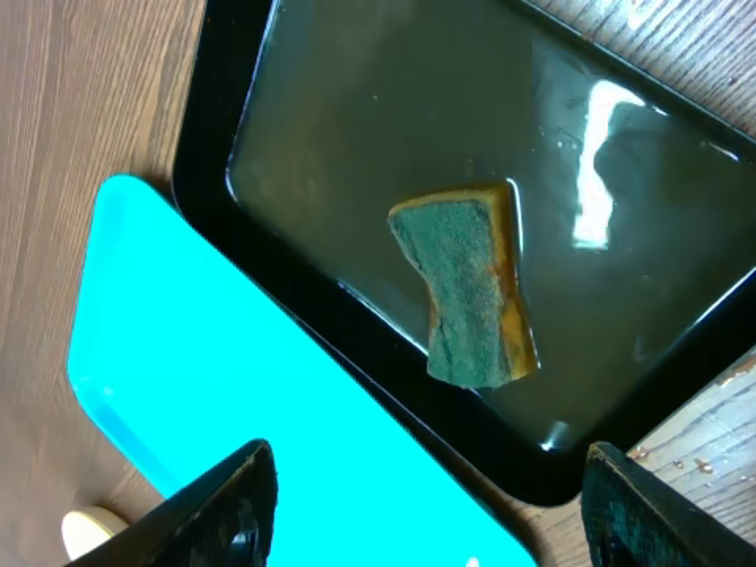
Sideways distance, fingertips to the green-topped yellow sponge at [451, 226]?
Right 0.4 inches
Estimate how far from the lens the green-topped yellow sponge at [451, 226] is.
9.1 inches
